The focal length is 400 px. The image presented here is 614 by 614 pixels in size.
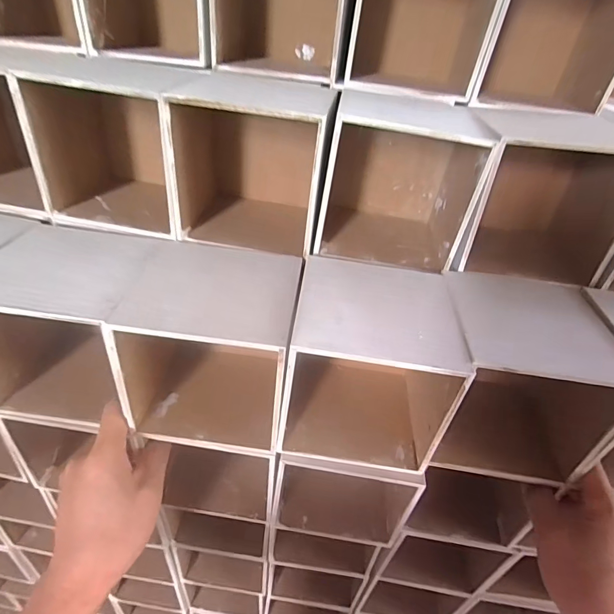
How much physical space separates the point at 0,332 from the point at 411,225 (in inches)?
14.16

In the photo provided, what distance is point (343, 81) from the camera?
0.355m

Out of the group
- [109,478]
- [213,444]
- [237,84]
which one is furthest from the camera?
[237,84]

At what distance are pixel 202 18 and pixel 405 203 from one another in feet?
0.786

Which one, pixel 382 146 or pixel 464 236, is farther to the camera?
pixel 382 146

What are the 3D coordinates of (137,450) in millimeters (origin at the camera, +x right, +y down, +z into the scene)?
(-135, 114, 320)

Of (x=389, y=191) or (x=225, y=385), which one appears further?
(x=389, y=191)

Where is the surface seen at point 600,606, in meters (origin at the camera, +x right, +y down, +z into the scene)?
(0.191, 0.195, 0.261)

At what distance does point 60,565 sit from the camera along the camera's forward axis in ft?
0.866

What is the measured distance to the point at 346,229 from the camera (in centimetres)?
37.7

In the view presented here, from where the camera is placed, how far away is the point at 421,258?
0.348m

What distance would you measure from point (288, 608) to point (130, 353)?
530 millimetres

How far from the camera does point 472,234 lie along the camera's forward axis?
0.311 m

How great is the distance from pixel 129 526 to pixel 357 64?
0.473 meters

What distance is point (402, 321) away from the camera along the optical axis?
0.858ft

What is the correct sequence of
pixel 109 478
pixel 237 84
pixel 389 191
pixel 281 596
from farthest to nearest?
pixel 281 596 > pixel 389 191 > pixel 237 84 > pixel 109 478

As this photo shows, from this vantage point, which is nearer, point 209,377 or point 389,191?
point 209,377

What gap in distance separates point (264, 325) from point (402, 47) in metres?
0.351

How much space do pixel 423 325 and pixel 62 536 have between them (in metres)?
0.280

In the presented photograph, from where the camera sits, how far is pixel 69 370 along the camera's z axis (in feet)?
1.137

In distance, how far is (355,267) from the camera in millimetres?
313

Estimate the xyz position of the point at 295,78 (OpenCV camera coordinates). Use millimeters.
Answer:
(-10, -204, 359)

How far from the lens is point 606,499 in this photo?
28.2 cm
